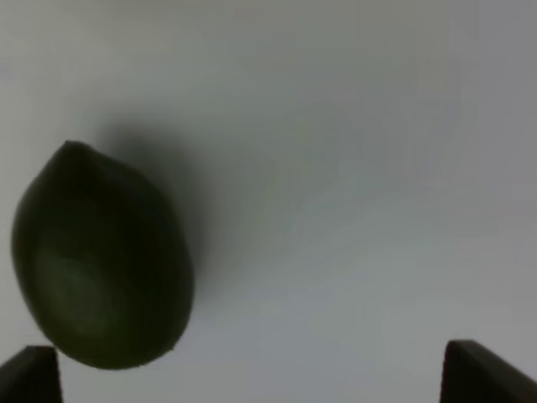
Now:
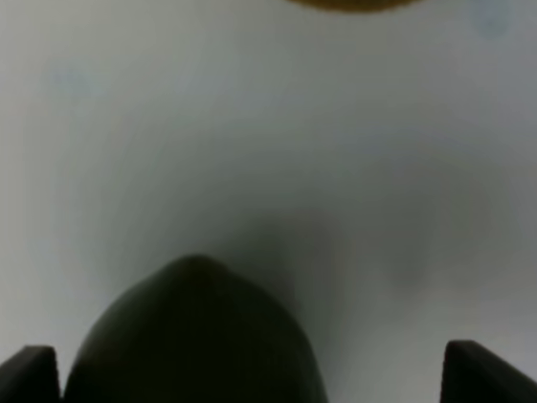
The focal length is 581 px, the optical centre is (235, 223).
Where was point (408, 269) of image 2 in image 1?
[243, 152]
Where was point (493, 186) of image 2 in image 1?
[282, 82]
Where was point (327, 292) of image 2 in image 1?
[194, 178]
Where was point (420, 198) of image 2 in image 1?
[237, 99]
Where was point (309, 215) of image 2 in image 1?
[168, 123]
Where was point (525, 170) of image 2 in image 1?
[300, 68]
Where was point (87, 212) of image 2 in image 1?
[21, 145]
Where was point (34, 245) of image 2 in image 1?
out of view
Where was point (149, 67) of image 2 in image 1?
[44, 38]
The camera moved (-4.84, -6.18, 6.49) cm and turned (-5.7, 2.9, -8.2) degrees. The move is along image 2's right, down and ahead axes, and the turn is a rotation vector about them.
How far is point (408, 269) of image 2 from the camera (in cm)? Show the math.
Match in image 1: (243, 152)
Lens distortion: small
Corrected for the turn = (243, 152) rotated by (5.7, -2.9, 8.2) degrees = (228, 92)
Parallax in x = 228 - 408 = -180 px
Pixels from centre = 228 - 235 = -7 px
Depth = (focal length * move right - pixels from centre * move ahead) / parallax = (581 * (-4.84) - (-7) * 6.49) / (-180) = (-2812.04 - (-45.43)) / (-180) = -2766.61 / (-180) = 15.4 cm
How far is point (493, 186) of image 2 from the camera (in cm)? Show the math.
Match in image 1: (282, 82)
Lens distortion: small
Corrected for the turn = (282, 82) rotated by (5.7, -2.9, 8.2) degrees = (278, 26)
Parallax in x = 278 - 493 = -215 px
Pixels from centre = 278 - 235 = 43 px
Depth = (focal length * move right - pixels from centre * move ahead) / parallax = (581 * (-4.84) - 43 * 6.49) / (-215) = (-2812.04 - 279.07) / (-215) = -3091.11 / (-215) = 14.4 cm
